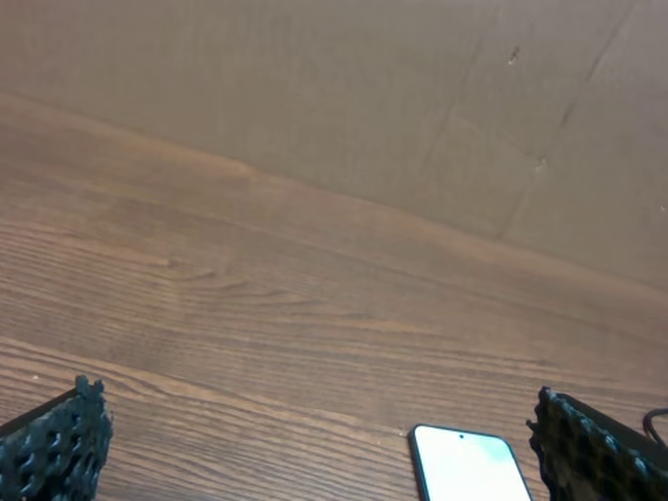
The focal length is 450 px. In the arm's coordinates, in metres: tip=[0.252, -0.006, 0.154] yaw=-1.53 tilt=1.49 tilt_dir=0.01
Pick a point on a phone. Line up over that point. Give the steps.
Phone: pixel (465, 459)
Where the gripper would land: below the picture
Error right in the picture: about 0.150 m
Error up in the picture: about 0.120 m
Picture right, in the arm's axes = (cos(yaw), sin(yaw)) = (cos(-1.53), sin(-1.53)) = (0.041, -0.999)
Picture up, in the arm's axes = (-sin(yaw), cos(yaw)) = (0.999, 0.041)
Move = error right * picture right + error up * picture up = 0.150 * (0.041, -0.999) + 0.120 * (0.999, 0.041) = (0.126, -0.145) m
Goal = tip + move = (0.252, -0.006) + (0.126, -0.145) = (0.378, -0.151) m
Distance to move = sqrt(0.126^2 + (-0.145)^2) = 0.192 m
Lined up already (within 0.02 m)? 0.192 >= 0.02, so no
